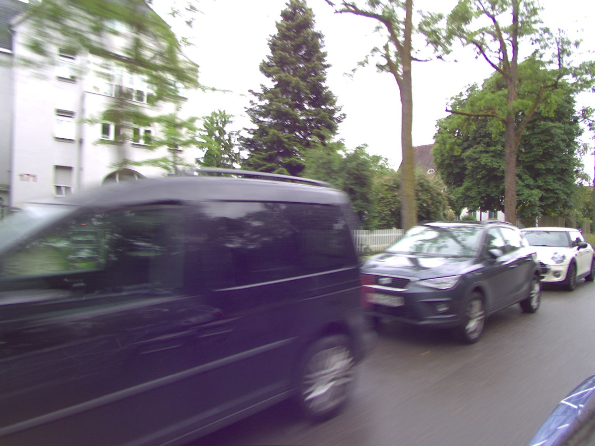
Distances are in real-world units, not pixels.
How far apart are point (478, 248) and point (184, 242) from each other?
14.5 feet

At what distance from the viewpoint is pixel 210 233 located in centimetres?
223

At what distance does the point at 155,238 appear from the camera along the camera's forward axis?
6.20 feet

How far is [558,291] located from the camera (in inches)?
338

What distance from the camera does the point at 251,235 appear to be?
8.19ft

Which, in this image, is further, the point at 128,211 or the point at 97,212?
the point at 128,211

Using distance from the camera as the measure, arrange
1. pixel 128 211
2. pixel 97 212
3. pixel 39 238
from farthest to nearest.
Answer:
pixel 128 211, pixel 97 212, pixel 39 238

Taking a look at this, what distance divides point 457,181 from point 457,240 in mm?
32377

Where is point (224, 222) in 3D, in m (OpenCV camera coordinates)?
(-0.48, -0.01, 2.38)

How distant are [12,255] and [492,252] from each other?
217 inches

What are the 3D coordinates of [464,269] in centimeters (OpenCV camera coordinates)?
(208, 56, 476)

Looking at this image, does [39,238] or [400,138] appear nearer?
[39,238]

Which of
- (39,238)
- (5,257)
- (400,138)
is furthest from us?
(400,138)

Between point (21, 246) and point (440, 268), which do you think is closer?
point (21, 246)

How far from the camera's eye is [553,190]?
28671 mm

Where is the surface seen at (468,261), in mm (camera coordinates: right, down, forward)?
(2225, 484, 4966)

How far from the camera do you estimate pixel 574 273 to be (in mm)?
8797

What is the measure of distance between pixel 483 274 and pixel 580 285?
614 cm

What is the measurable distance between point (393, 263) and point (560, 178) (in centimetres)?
3000

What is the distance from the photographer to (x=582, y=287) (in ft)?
30.0

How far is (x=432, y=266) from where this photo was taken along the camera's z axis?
188 inches

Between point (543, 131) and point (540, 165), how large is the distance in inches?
95.7

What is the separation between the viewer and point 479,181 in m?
30.8
